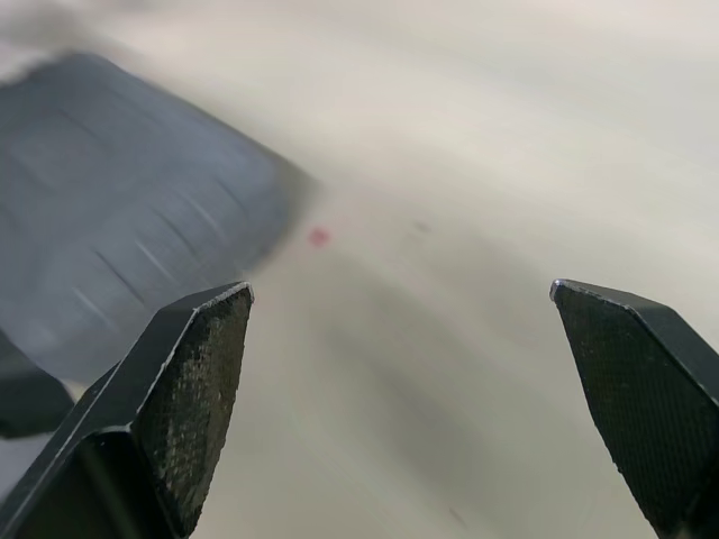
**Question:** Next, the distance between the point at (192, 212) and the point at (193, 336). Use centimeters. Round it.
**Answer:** about 15cm

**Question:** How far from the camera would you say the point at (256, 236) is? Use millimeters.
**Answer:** about 210mm

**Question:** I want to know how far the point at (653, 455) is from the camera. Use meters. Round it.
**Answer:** about 0.07m

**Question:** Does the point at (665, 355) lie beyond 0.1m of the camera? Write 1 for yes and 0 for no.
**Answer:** 0

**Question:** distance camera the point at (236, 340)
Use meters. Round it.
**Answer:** about 0.09m

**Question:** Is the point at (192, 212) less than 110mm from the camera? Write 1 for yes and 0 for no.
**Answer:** 0

